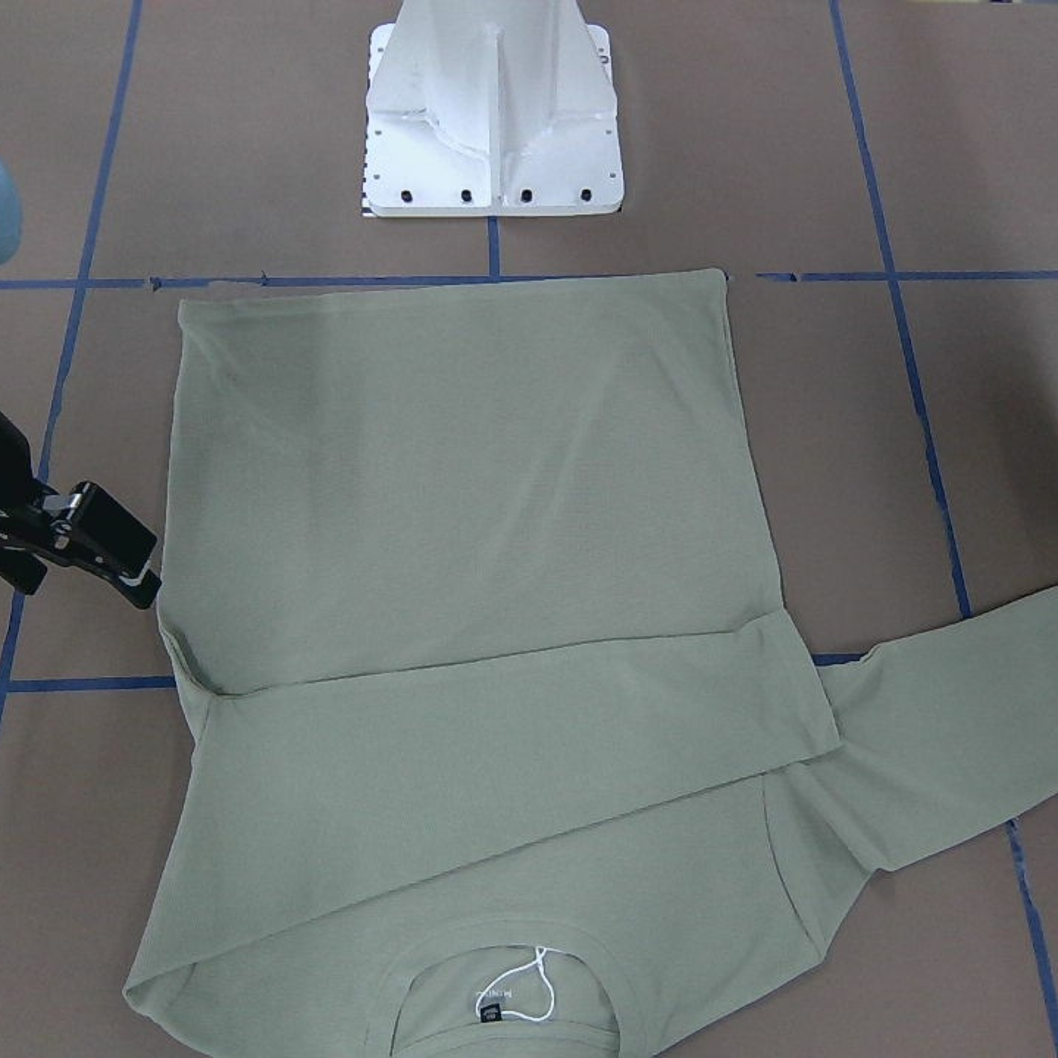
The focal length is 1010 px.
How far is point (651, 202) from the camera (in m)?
1.052
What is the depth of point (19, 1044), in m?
0.704
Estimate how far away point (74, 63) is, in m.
1.089
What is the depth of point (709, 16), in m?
1.171
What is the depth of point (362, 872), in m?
0.757
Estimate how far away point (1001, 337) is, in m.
1.005
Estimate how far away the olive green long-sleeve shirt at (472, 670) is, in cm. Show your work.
Edge pixels: (168, 670), (776, 670)
Real size ≈ 49.1 cm
Size in the image = 776 - 168 = 608 px
Depth = focal length * real size / size in the image = 1010 * 49.1 / 608 = 81.6 cm
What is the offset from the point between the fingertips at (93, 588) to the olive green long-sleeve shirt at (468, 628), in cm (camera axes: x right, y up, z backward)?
22.0, -4.3, -19.4
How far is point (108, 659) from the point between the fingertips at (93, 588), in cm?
19.6
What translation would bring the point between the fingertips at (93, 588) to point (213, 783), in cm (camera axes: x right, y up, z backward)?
3.3, -15.5, -12.5
